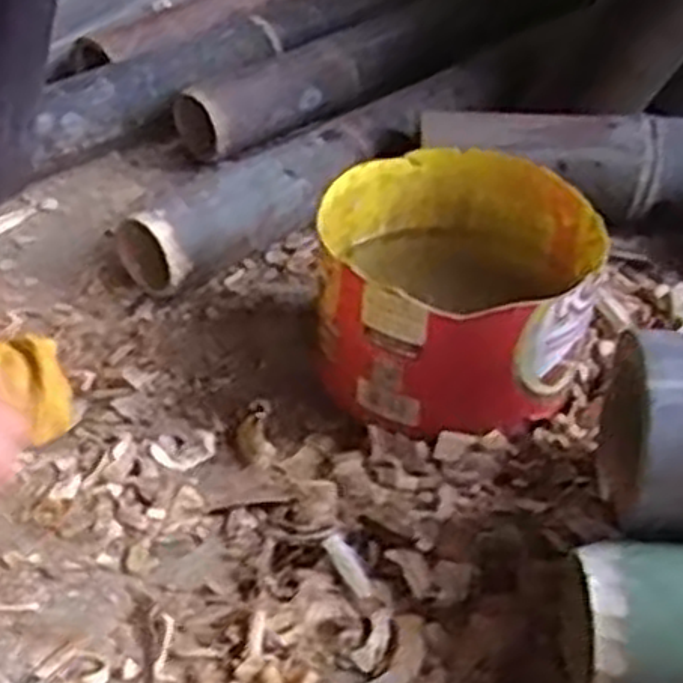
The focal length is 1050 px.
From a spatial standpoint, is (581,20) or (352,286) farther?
(581,20)

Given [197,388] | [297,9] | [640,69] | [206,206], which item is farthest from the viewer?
[297,9]

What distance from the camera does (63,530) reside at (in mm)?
501

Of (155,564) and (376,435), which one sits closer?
(155,564)

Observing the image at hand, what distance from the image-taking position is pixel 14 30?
0.45 metres

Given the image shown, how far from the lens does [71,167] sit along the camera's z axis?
0.79 metres

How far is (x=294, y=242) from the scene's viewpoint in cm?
70.9

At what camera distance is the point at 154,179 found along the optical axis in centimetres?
79.6

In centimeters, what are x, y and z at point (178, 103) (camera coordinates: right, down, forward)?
(-12.7, -18.6, 81.9)

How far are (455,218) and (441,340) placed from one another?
0.14 metres

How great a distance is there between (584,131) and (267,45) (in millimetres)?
309

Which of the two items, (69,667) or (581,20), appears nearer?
(69,667)

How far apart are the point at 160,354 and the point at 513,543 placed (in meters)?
0.24

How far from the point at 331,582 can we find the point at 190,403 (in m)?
0.16

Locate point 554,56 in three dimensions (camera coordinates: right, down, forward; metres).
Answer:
(0.180, -0.241, 0.893)

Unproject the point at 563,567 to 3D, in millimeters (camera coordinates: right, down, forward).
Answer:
(97, 99, 454)

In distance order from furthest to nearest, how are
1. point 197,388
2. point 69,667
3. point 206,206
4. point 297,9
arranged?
point 297,9 → point 206,206 → point 197,388 → point 69,667

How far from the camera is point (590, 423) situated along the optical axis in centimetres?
53.6

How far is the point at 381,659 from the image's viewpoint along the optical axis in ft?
1.44

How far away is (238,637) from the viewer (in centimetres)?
44.2

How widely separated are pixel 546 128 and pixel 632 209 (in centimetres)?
8.9

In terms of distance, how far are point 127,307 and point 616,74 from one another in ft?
1.52

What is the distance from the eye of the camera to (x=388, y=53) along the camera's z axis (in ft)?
2.85
